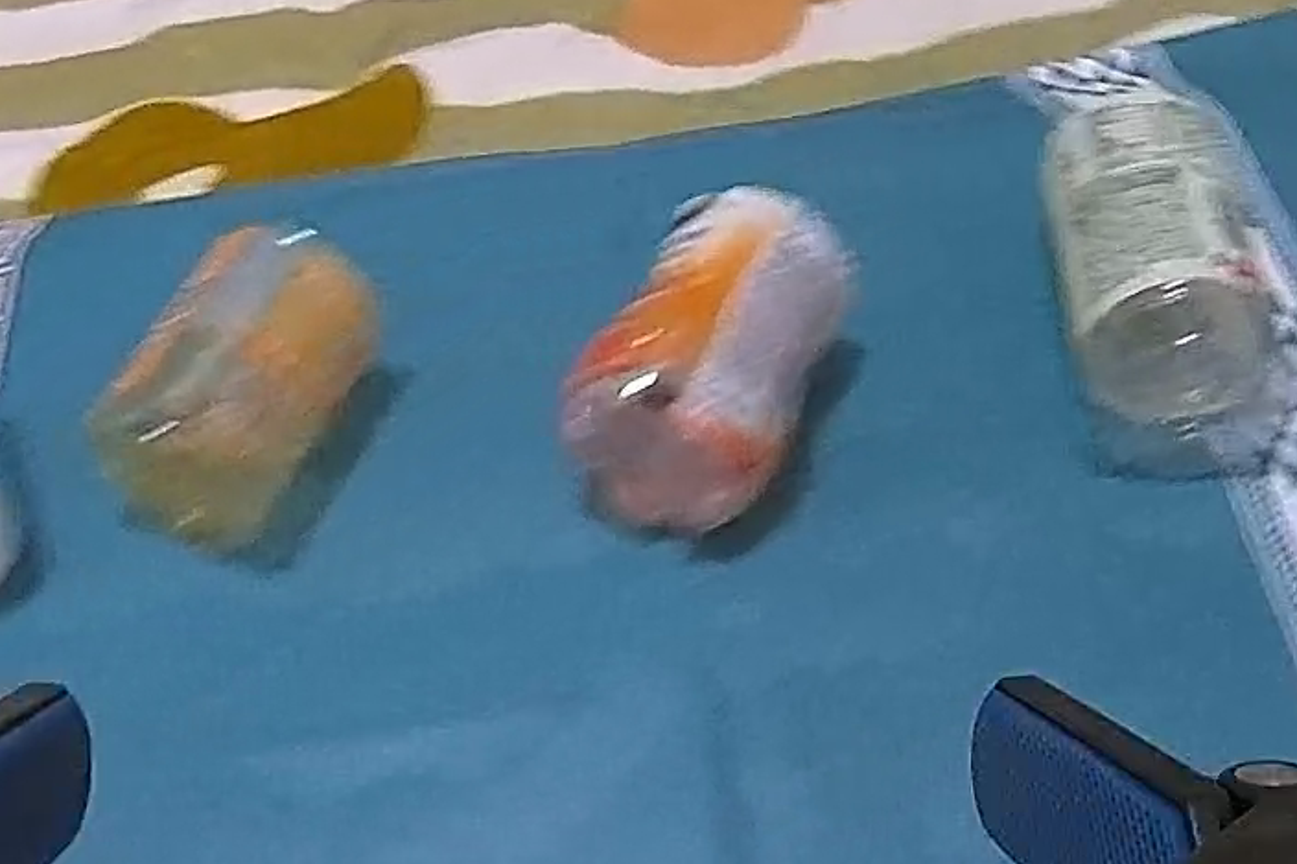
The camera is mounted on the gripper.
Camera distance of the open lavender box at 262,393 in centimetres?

No open lavender box in this image

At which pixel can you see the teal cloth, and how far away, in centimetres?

485,763, 35.3cm

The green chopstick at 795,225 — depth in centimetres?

Not found

